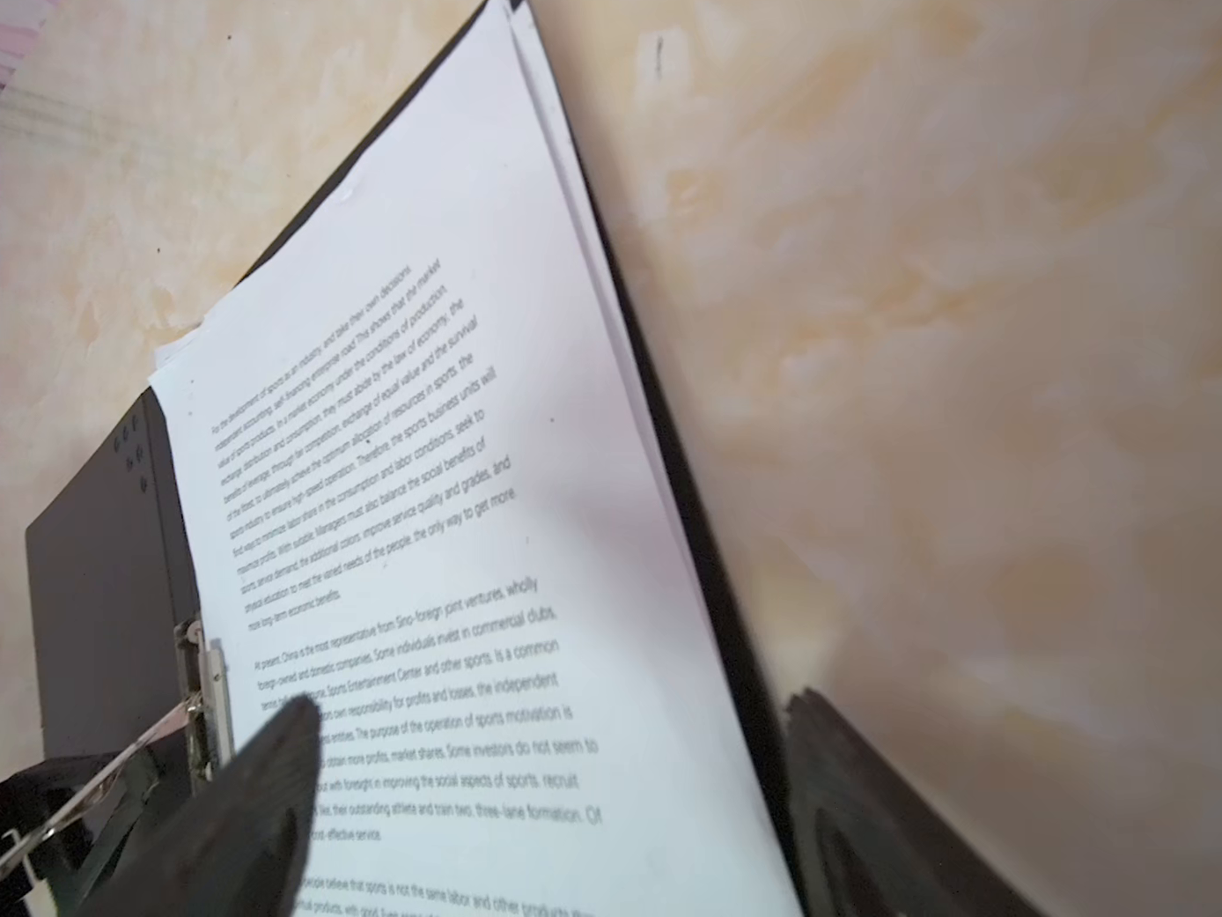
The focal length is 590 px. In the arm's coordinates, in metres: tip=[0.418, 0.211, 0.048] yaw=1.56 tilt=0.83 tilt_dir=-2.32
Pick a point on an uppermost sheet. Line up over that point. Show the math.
Uppermost sheet: at (439, 548)
Where the gripper would land: (651, 658)
Error right in the image ≈ -0.063 m
Error up in the image ≈ 0.013 m
Image right, in the arm's axes = (cos(yaw), sin(yaw)) = (cos(1.56), sin(1.56)) = (0.011, 1.000)
Image up, in the arm's axes = (-sin(yaw), cos(yaw)) = (-1.000, 0.011)
Move = error right * image right + error up * image up = -0.063 * (0.011, 1.000) + 0.013 * (-1.000, 0.011) = (-0.014, -0.063) m
New position = tip + move = (0.418, 0.211) + (-0.014, -0.063) = (0.404, 0.148) m
Distance to move = sqrt((-0.014)^2 + (-0.063)^2) = 0.065 m
Lined up before the move (within 0.02 m)? 0.065 >= 0.02, so no
